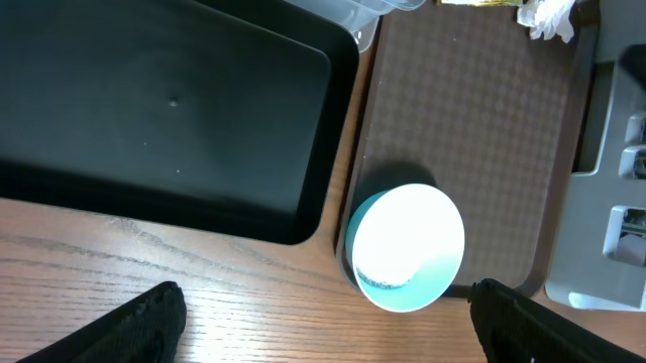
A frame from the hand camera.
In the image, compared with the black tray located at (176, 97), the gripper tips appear lower.
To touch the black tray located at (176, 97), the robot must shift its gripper 0.121 metres to the left, 0.017 metres up and 0.197 metres forward.
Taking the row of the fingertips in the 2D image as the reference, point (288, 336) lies below it.
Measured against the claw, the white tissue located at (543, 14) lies right.
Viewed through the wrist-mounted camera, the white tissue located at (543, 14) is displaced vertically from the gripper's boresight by 0.081 metres up.
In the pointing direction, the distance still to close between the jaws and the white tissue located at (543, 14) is 0.331 metres.
